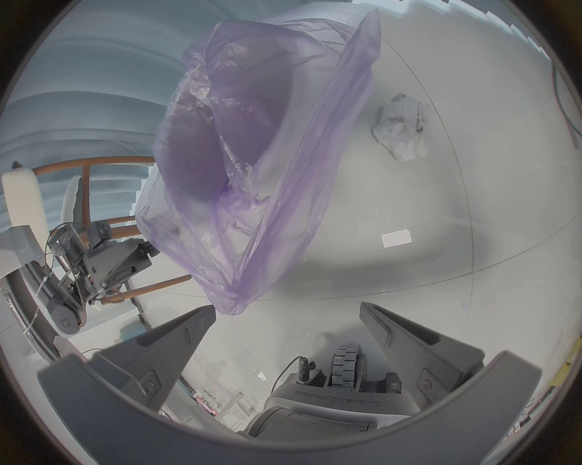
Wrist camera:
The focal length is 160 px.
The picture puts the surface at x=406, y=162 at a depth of 23.7 cm.
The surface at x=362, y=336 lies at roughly 34.0 cm from the camera.
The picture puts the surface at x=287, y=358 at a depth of 46.6 cm.
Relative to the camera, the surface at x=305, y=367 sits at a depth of 33.7 cm.
